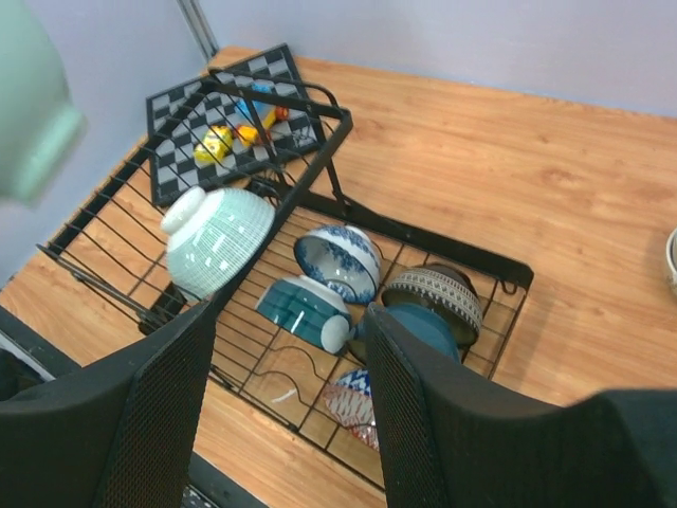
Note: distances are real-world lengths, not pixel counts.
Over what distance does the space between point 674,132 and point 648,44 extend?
129 millimetres

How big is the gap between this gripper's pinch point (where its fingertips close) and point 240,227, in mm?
221

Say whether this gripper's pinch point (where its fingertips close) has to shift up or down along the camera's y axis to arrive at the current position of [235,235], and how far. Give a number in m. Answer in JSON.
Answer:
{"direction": "up", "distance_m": 0.033}

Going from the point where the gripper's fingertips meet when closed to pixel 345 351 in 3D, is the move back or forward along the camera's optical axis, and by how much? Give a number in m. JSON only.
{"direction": "forward", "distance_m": 0.414}

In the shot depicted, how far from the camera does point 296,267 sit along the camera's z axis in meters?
0.653

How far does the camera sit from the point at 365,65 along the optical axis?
86.6cm

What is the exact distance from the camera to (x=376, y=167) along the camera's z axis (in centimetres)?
73.1

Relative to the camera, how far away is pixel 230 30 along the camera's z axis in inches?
38.18

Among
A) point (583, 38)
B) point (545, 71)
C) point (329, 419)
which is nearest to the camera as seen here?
point (329, 419)

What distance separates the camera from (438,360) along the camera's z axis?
0.304 ft

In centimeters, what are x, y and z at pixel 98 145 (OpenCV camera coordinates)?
(-48.3, -21.9, 88.0)

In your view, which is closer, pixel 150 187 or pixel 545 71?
pixel 545 71

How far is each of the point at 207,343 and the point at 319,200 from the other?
521 mm

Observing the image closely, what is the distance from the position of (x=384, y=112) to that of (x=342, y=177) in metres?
0.154

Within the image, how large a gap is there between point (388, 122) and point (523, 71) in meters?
0.217

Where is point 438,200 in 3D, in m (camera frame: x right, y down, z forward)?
(0.144, -0.078, 0.674)

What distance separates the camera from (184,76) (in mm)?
1009

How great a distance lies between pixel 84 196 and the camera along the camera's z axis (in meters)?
0.888

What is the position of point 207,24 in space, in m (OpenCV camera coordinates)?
(-0.292, -0.512, 0.991)

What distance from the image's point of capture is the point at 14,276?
0.770 m

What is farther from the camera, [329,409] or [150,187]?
[150,187]

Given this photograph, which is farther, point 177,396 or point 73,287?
point 73,287

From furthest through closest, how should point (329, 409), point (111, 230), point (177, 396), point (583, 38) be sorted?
1. point (111, 230)
2. point (583, 38)
3. point (329, 409)
4. point (177, 396)

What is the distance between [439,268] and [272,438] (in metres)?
0.279

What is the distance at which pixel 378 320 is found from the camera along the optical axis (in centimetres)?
12.4

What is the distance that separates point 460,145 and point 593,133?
18.5 centimetres

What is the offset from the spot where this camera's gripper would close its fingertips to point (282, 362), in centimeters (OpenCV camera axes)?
(-5.6, 12.1, 43.6)
